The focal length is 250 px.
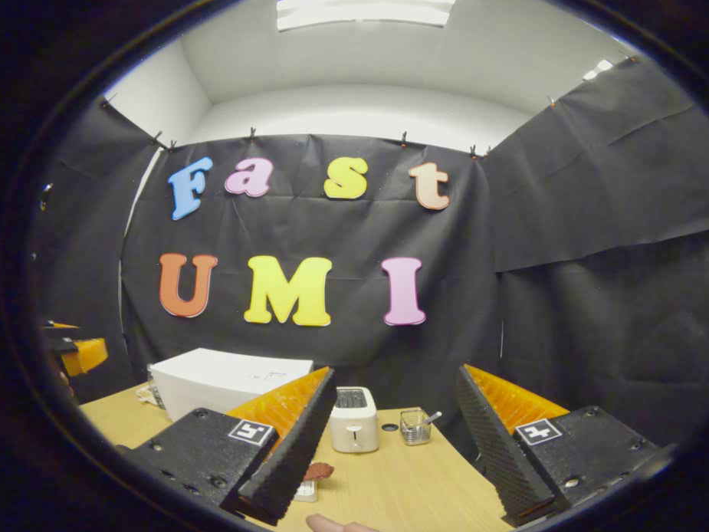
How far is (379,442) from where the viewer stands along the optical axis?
50.2 centimetres

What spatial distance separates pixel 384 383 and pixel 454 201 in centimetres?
96.6

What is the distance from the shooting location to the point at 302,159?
42.62 inches

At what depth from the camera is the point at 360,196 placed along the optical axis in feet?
3.50

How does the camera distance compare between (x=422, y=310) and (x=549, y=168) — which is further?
(x=422, y=310)

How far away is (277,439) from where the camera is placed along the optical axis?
0.224ft

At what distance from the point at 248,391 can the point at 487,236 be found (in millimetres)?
1128

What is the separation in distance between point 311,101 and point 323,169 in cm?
76.3

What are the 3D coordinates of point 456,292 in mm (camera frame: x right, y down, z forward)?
(431, 127, 968)

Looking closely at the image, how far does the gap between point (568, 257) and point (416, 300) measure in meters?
0.60

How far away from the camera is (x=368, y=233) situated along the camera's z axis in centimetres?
102.3

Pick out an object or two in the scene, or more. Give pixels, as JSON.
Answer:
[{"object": "table", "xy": [401, 491]}]

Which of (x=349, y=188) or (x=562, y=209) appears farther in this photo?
(x=349, y=188)

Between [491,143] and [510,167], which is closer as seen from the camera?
[510,167]

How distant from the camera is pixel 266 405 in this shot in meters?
0.10

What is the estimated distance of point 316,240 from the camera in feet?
3.34

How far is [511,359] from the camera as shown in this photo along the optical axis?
760mm

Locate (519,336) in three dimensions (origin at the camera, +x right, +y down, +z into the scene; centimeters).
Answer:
(62.2, 30.8, 74.5)
